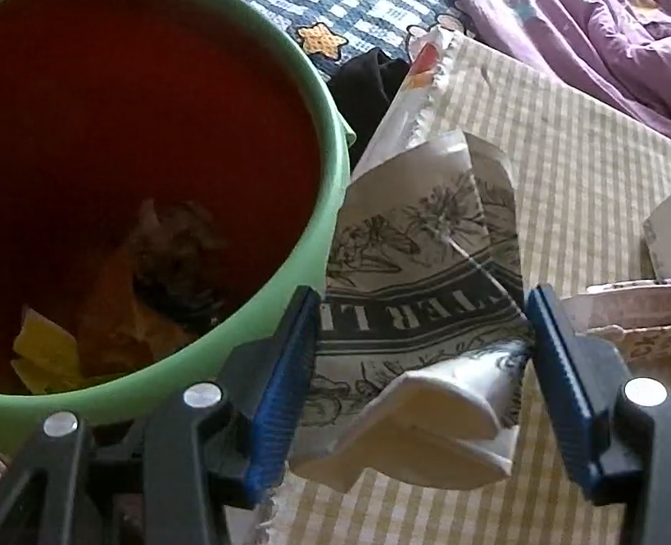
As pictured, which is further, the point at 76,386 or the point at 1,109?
the point at 76,386

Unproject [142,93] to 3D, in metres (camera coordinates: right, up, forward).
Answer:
(-0.122, 0.103, 0.282)

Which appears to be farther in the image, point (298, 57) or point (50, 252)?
point (50, 252)

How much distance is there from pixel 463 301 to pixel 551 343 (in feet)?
0.08

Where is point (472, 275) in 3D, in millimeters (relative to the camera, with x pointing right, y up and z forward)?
(30, -1, 109)

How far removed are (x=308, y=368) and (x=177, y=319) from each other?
0.794 feet

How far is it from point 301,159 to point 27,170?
19.7 centimetres

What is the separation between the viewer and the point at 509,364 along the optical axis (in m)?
0.10

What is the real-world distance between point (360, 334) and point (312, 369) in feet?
0.04

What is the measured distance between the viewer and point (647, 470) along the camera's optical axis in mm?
57

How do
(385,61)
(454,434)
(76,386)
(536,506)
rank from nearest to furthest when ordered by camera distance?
(454,434), (536,506), (76,386), (385,61)

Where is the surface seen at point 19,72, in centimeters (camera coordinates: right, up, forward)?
(-19.1, 10.1, 23.6)

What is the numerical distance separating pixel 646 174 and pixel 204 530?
14.27 inches

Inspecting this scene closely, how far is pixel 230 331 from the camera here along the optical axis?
0.14 m

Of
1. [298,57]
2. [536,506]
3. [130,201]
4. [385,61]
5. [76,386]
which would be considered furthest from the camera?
[385,61]

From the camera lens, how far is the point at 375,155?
10.82 inches

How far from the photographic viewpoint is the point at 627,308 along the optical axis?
21.3 cm

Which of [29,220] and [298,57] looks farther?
[29,220]

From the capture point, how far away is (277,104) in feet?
0.80

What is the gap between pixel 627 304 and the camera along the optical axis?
0.21m

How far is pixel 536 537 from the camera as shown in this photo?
184 millimetres

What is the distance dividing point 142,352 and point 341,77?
1.920 feet

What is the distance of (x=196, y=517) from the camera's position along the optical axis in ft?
0.20
